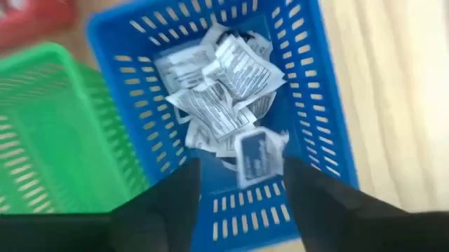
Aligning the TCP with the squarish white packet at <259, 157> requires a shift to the right.
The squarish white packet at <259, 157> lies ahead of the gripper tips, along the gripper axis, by 5 cm.
